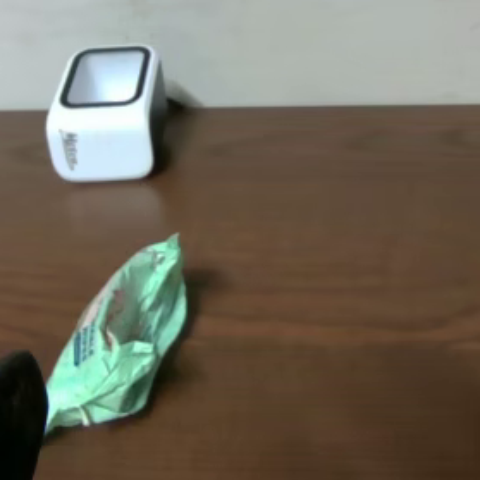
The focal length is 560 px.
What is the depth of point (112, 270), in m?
0.385
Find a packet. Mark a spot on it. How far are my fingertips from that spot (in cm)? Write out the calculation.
Where the fingertips would meet: at (312, 393), depth ≈ 9.5 cm
Packet: at (133, 319), depth ≈ 29.0 cm
Forward = object depth - fingertip depth = 29.0 - 9.5 = 19.5 cm
Right of the fingertips ≈ -9.3 cm
Down from the fingertips ≈ 3.3 cm
Total distance = √(forward² + right² + down²) = √(19.5² + (-9.3)² + 3.3²) = 21.9 cm
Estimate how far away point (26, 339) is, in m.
0.333
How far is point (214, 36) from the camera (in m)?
0.579
